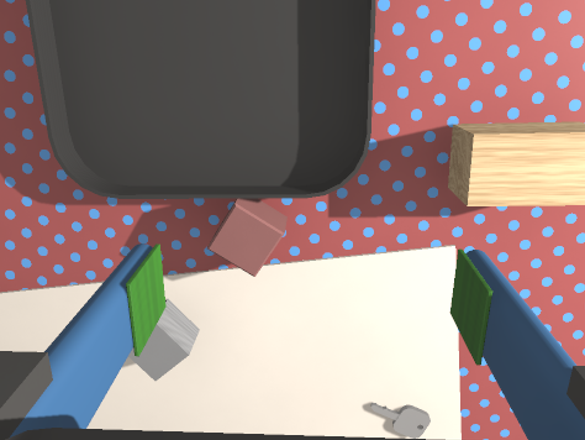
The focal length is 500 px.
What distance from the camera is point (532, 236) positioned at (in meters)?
0.294

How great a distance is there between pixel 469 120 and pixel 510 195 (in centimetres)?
5.1

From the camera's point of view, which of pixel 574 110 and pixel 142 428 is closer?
pixel 574 110

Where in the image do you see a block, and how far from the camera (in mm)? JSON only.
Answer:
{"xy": [248, 234], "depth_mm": 268}

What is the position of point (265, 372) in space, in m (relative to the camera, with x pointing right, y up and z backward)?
(-0.017, -0.100, -0.328)

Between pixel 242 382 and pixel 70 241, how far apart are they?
0.142 metres

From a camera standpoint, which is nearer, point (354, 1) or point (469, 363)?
point (354, 1)

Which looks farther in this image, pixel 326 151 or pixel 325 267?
pixel 325 267

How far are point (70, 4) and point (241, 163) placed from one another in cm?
12.1

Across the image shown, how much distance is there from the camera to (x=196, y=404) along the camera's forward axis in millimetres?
338

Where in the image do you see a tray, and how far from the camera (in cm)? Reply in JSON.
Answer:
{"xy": [206, 88], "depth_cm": 27.2}

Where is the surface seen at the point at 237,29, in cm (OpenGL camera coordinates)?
(-2.9, 10.0, -26.2)

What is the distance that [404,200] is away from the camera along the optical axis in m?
0.291

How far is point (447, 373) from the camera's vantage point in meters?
0.323

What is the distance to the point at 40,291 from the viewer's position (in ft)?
1.038

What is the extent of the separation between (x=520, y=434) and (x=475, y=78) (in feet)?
0.782

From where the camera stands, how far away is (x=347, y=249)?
30.1 centimetres

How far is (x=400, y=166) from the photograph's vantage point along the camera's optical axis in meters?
0.284

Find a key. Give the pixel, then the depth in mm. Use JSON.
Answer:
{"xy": [406, 419], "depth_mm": 331}

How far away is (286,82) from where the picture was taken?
27.0 cm
